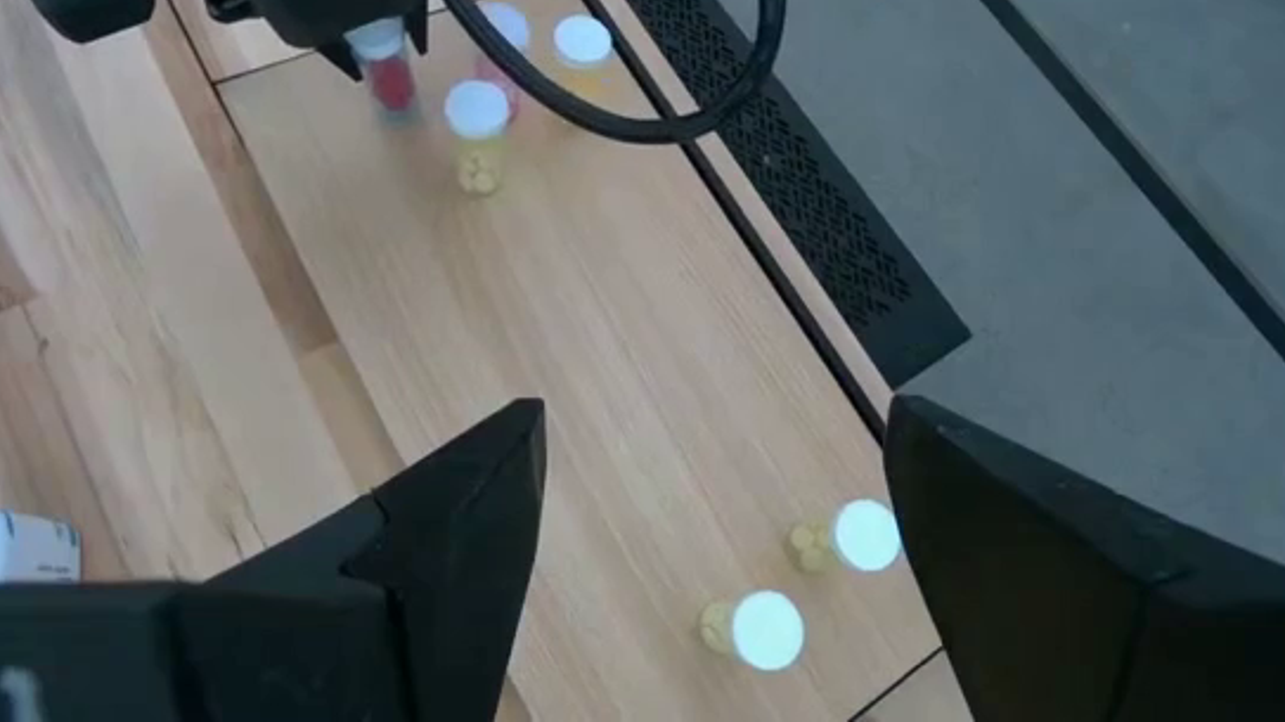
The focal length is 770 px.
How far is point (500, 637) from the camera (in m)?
0.09
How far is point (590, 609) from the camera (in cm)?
32.2
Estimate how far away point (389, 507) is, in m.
0.07
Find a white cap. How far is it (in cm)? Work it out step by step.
Location: (867, 536)
Endpoints: (867, 500), (867, 569)
Span in pixels = 569 - 500 = 69 px
Actual span ≈ 2.7 cm
Distance from the camera = focal length * actual span / span in pixels = 770 * 2.7 / 69 = 30.1 cm
